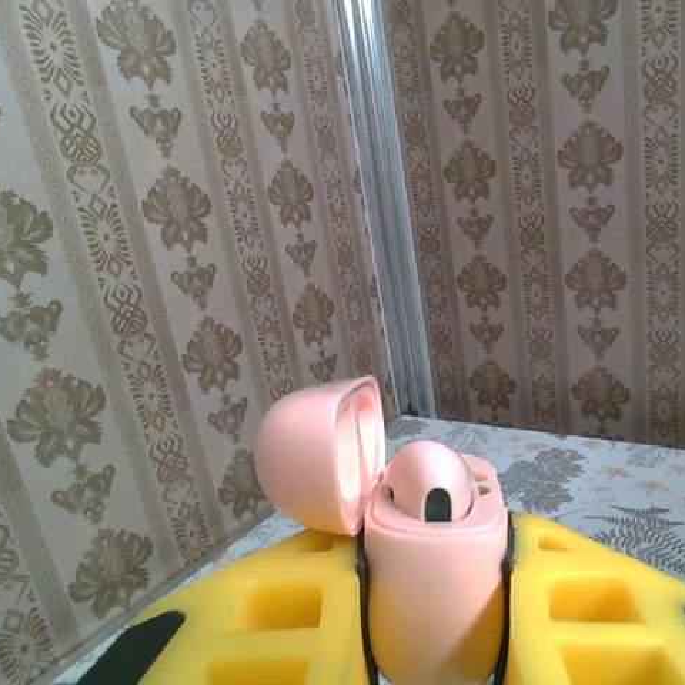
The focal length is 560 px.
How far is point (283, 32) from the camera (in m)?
0.579
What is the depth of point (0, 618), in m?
0.381
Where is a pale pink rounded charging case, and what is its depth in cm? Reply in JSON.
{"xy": [435, 605], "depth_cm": 6.8}
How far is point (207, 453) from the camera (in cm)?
52.1
